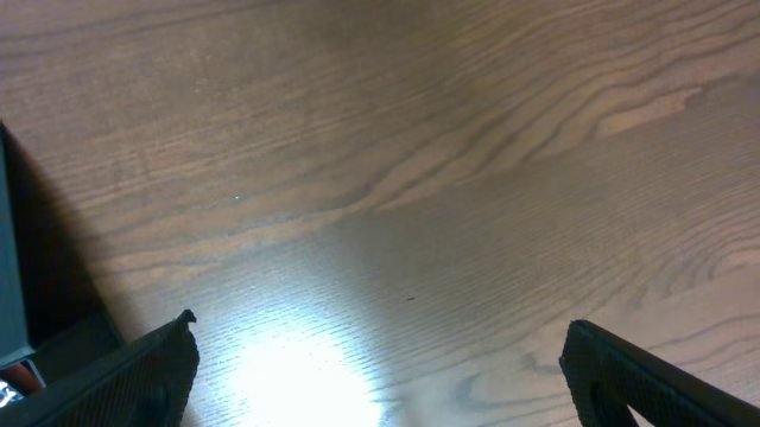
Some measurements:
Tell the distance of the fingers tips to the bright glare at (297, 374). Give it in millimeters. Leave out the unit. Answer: 286
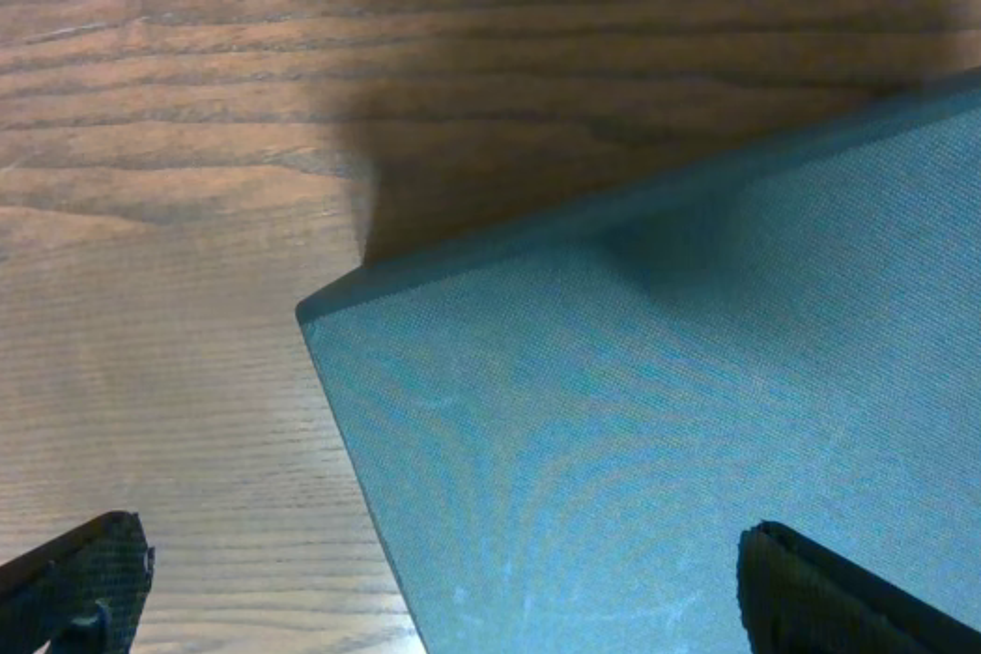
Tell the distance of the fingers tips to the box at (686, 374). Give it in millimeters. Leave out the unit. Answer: 80
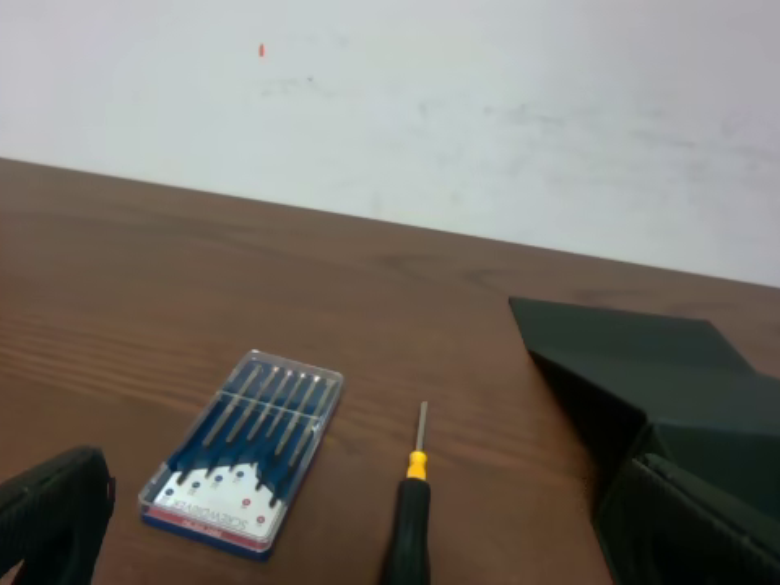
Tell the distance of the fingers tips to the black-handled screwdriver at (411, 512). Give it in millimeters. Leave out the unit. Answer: 196
